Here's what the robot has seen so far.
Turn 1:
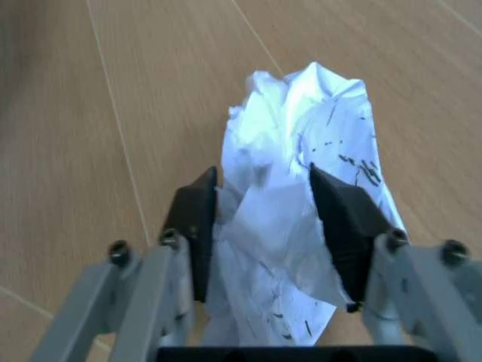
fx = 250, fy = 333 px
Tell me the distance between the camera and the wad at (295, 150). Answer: 136 mm
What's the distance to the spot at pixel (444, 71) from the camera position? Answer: 177 mm
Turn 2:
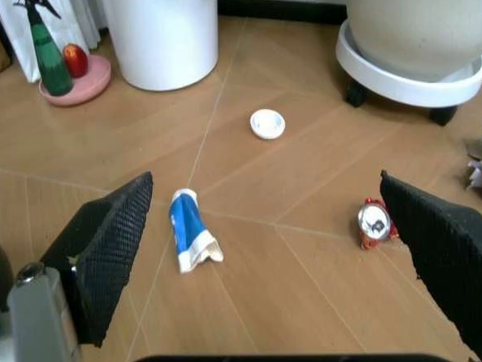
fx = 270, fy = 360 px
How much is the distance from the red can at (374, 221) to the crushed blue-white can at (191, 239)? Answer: 337 mm
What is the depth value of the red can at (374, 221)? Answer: 487 mm
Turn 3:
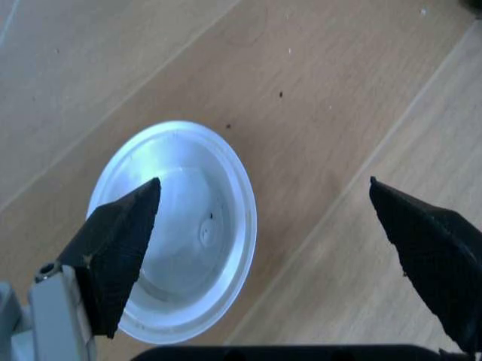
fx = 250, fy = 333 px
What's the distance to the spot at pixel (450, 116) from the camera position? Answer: 164 mm
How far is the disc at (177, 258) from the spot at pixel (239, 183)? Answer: 49 mm
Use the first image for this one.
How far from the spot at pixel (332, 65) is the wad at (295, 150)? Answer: 95 mm
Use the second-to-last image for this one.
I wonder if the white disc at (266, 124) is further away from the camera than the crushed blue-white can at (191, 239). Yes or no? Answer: yes
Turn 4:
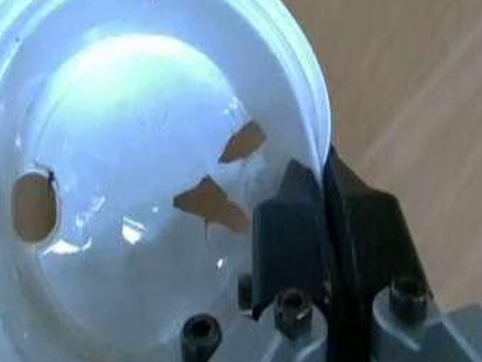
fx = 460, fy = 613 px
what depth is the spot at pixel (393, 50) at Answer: 177 mm
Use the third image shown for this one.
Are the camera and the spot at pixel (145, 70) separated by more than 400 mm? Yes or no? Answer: no
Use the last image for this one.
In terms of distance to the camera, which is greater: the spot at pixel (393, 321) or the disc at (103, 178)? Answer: the disc at (103, 178)
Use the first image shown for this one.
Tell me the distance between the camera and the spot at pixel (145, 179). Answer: 189 mm
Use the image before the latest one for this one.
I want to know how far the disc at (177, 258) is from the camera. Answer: 139 mm
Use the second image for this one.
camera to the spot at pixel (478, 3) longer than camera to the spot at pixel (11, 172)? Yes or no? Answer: no
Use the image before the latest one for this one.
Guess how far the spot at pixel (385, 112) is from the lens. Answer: 164 mm
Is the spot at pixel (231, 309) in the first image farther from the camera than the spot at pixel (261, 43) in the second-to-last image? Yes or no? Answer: no
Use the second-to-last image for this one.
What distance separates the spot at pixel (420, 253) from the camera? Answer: 87 mm
